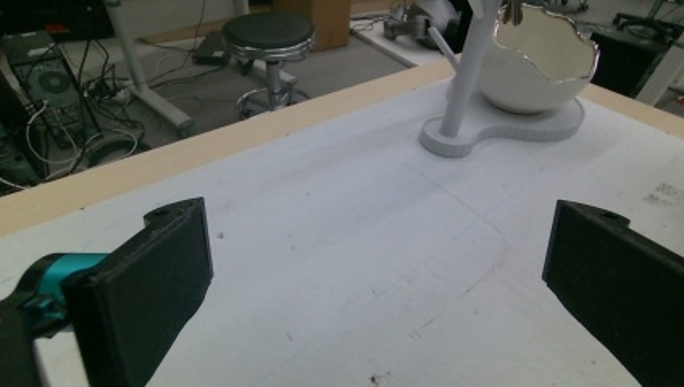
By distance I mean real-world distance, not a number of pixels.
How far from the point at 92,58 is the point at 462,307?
2.31 metres

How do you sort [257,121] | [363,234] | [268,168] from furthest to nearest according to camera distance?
[257,121] → [268,168] → [363,234]

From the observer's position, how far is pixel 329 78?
1.95 metres

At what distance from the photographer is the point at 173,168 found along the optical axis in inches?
13.77

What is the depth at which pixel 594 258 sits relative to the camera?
0.08 meters

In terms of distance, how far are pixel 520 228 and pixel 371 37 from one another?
234.0 centimetres

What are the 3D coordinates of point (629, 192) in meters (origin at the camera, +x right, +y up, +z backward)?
(0.285, 0.001, -0.344)

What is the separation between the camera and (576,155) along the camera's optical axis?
0.39 metres

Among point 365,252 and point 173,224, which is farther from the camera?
point 365,252

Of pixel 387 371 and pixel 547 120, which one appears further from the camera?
pixel 547 120

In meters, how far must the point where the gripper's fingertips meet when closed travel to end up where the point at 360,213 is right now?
0.19

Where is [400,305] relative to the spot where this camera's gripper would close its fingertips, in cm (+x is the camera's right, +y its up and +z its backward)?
(3.1, -7.0, -12.7)

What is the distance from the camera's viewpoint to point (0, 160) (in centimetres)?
113.4

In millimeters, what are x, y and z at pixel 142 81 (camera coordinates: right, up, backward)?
(-896, 504, -1562)

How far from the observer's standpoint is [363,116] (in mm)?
420

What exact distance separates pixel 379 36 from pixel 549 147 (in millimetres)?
2247

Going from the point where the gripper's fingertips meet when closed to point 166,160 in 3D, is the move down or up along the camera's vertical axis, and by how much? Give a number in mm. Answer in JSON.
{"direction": "up", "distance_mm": 42}

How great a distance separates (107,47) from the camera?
1987 millimetres

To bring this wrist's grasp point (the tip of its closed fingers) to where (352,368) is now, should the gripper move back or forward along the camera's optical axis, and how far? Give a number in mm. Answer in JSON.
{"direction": "forward", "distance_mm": 95}

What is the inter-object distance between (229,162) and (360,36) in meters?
2.33

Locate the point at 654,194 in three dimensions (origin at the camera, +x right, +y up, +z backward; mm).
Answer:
(310, -1, -345)

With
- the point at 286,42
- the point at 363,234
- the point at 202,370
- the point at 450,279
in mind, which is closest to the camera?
the point at 202,370

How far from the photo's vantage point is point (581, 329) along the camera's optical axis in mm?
234

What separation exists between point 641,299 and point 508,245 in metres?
0.23

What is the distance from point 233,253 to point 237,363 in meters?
0.08

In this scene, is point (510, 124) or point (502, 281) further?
point (510, 124)

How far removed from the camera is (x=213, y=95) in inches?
67.72
